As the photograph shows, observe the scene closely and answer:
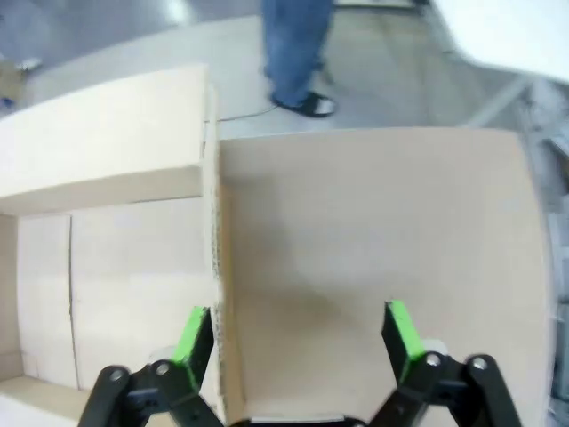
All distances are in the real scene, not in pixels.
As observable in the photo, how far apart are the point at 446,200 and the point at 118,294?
40.9cm

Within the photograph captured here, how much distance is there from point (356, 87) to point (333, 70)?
0.427ft

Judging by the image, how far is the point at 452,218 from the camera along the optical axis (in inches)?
13.76

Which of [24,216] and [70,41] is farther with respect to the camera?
[70,41]

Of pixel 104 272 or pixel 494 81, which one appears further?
pixel 494 81

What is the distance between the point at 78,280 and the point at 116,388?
1.136 feet

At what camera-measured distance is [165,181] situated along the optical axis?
30.4 centimetres

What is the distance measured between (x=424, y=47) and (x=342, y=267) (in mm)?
1468

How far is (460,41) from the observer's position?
15.86 inches

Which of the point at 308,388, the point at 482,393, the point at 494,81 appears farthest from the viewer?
the point at 494,81

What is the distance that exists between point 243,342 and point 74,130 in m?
0.299

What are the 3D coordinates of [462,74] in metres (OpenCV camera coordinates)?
(0.864, -0.702, 1.297)

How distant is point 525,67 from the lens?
393mm

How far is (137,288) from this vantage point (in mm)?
347

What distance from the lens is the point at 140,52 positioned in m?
1.411

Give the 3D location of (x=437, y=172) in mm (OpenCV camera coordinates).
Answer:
(186, -57, 361)

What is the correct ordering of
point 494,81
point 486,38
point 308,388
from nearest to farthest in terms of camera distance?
point 308,388 → point 486,38 → point 494,81

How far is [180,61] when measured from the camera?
1.387 meters

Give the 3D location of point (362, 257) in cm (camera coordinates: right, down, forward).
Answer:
(8.5, 4.2, 34.6)

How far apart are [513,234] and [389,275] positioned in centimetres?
18.2

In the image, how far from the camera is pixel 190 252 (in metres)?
0.352

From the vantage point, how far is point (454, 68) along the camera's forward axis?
1305mm

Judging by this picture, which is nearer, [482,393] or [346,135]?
[482,393]
